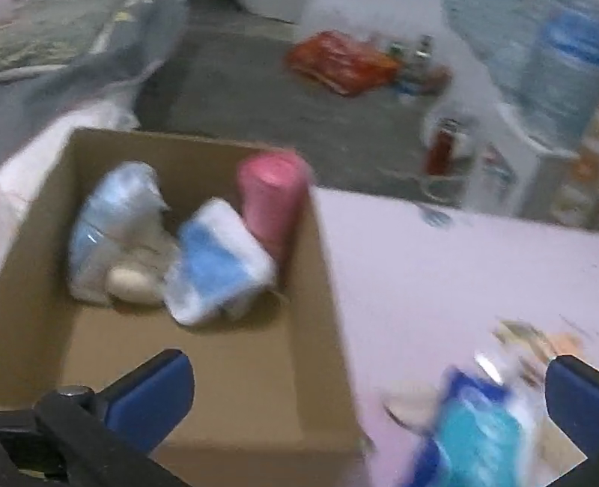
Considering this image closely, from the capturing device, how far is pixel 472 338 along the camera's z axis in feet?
1.65

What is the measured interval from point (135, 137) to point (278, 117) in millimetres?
1473

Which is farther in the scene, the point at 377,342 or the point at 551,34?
the point at 551,34

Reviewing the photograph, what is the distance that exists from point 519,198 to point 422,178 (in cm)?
45.4

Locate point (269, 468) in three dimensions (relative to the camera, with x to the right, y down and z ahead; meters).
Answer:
(-0.017, 0.115, 0.272)

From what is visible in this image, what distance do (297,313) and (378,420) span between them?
10.6cm

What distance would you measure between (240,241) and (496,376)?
0.25m

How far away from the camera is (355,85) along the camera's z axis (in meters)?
2.16

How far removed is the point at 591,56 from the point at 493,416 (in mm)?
1031

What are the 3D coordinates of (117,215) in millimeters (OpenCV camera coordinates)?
(-142, -21, 421)

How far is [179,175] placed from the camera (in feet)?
1.64

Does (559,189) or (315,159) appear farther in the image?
(315,159)

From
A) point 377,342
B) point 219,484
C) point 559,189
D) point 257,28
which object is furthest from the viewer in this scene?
point 257,28

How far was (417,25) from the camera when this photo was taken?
245.2 centimetres

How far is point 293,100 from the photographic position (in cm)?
204.1

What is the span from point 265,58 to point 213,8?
768 mm

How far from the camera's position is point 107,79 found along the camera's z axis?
694 mm

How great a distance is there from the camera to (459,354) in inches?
19.01

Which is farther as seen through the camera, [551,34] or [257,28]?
[257,28]

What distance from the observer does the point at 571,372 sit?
0.369 feet

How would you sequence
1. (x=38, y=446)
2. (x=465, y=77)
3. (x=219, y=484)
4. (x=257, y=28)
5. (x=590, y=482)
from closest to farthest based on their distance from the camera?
(x=590, y=482) < (x=38, y=446) < (x=219, y=484) < (x=465, y=77) < (x=257, y=28)

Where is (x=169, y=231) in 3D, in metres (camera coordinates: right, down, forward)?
(-0.123, -0.011, 0.522)

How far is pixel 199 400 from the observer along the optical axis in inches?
15.64
